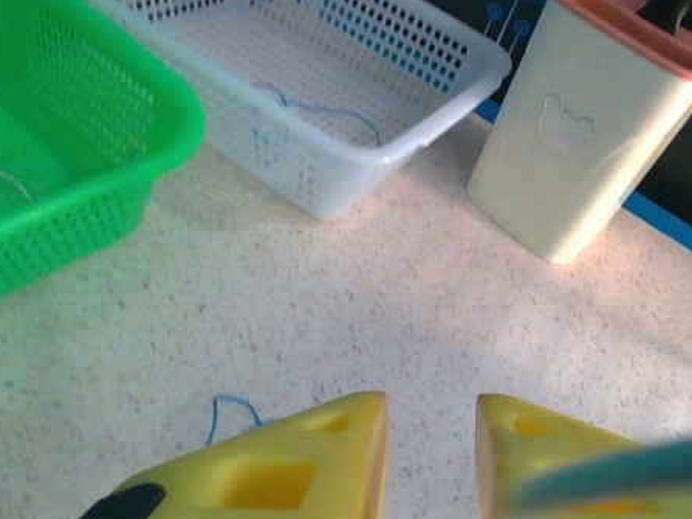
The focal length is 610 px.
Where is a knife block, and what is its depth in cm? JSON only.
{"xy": [606, 89], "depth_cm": 43.5}
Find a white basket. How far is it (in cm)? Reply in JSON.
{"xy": [324, 70], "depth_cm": 63.3}
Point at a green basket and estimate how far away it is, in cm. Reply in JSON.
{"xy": [59, 120], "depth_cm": 45.0}
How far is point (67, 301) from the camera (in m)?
0.36
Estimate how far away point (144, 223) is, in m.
0.42
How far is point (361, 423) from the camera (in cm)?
7.8
